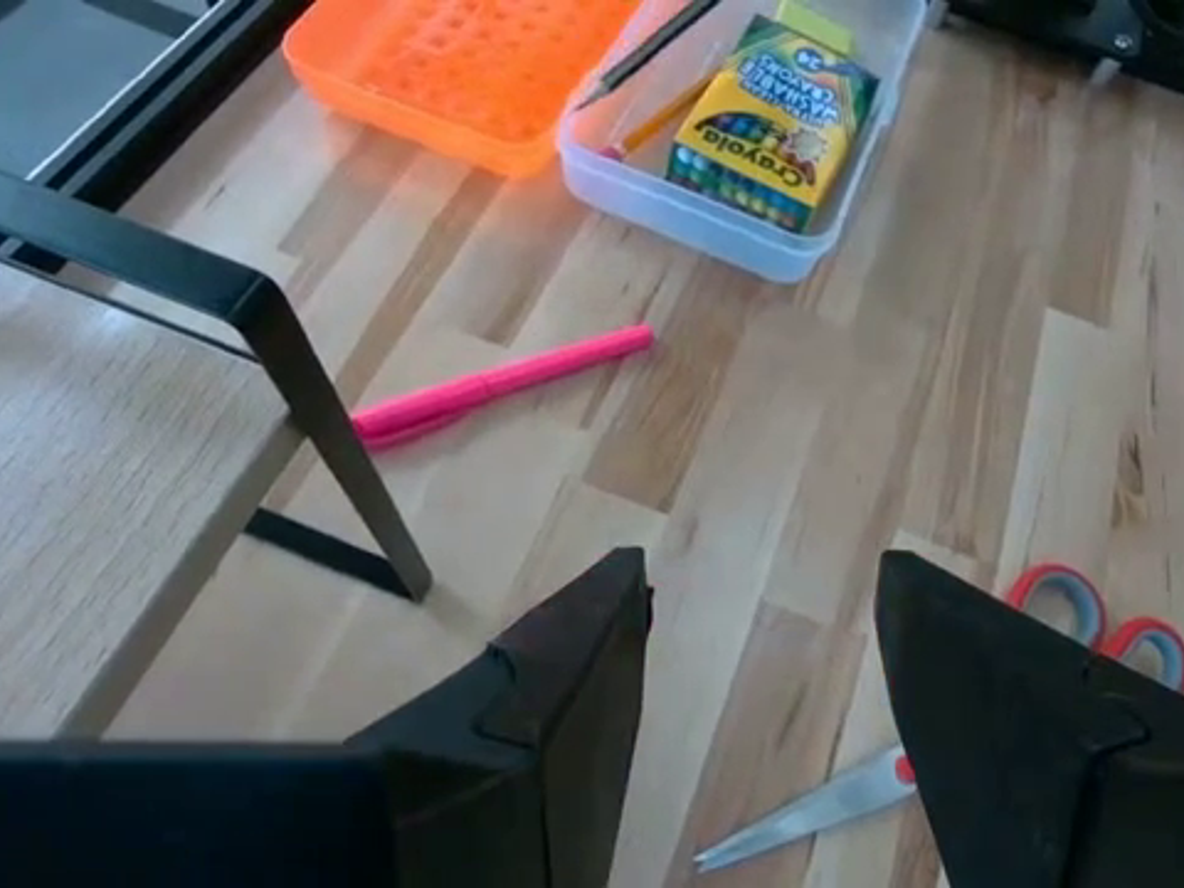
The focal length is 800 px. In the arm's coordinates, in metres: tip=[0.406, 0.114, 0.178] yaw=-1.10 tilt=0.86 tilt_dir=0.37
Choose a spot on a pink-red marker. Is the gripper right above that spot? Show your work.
Pink-red marker: pixel (499, 383)
Spot straight below the gripper: (671, 774)
Error right in the image ≈ -0.075 m
Error up in the image ≈ 0.149 m
Image right, in the arm's axes = (cos(yaw), sin(yaw)) = (cos(-1.10), sin(-1.10)) = (0.454, -0.891)
Image up, in the arm's axes = (-sin(yaw), cos(yaw)) = (0.891, 0.454)
Move = error right * image right + error up * image up = -0.075 * (0.454, -0.891) + 0.149 * (0.891, 0.454) = (0.099, 0.134) m
Target = tip + move = (0.406, 0.114) + (0.099, 0.134) = (0.505, 0.248) m
Distance to move = sqrt(0.099^2 + 0.134^2) = 0.167 m
Lined up (within 0.02 m)? 0.167 >= 0.02, so no
